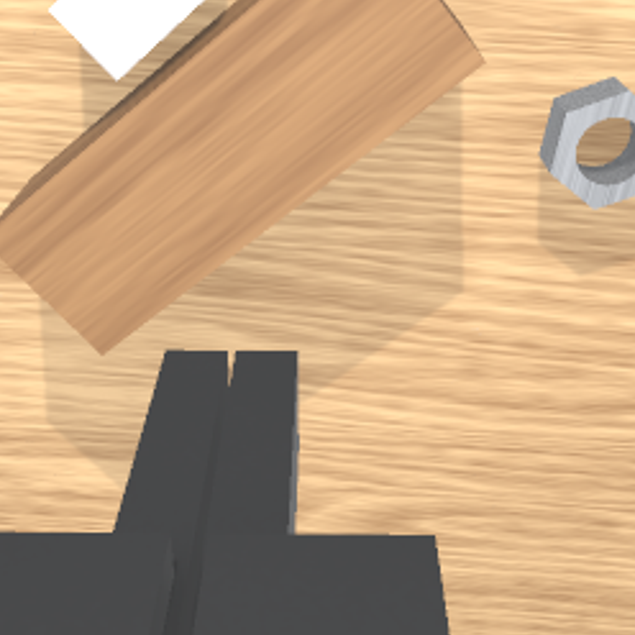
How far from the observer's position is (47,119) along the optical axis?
29.0cm

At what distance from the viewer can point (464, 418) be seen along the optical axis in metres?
0.34

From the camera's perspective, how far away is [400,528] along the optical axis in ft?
1.20

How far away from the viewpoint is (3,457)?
35.1 centimetres

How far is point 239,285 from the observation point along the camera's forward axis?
317 millimetres

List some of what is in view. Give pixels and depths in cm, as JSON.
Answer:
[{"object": "nut", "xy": [628, 165], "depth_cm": 28.5}, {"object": "block", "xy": [236, 129], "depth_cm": 24.0}]

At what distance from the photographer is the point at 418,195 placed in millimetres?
300

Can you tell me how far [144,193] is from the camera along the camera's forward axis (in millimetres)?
249
